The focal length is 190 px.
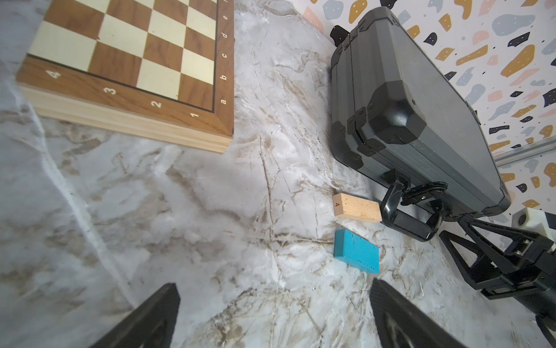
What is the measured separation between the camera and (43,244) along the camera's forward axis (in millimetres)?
109

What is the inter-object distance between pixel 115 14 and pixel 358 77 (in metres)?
0.256

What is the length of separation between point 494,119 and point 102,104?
0.815 metres

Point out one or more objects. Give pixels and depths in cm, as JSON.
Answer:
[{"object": "blue block", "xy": [356, 251], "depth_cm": 21.6}, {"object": "plain wooden block", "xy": [356, 208], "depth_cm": 24.1}, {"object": "closed wooden chessboard box", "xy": [135, 59], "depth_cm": 13.9}]

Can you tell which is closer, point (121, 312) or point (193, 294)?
point (121, 312)

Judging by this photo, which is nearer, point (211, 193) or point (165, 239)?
point (165, 239)

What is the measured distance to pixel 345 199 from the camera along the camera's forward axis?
0.236 m

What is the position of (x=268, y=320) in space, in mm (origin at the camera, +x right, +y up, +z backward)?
(-5, -106, -159)

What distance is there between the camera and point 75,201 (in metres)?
0.122

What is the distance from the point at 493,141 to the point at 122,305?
90.2cm

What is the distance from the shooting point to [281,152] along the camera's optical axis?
0.737ft

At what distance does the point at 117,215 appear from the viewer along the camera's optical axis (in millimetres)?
130

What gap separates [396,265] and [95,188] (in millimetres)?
336

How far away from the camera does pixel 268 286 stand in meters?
0.168

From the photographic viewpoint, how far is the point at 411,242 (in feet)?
1.006

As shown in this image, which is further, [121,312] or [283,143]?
[283,143]

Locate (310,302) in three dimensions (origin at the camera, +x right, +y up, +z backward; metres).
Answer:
(0.034, -0.106, -0.184)

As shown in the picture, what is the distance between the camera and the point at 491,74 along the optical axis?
0.436m
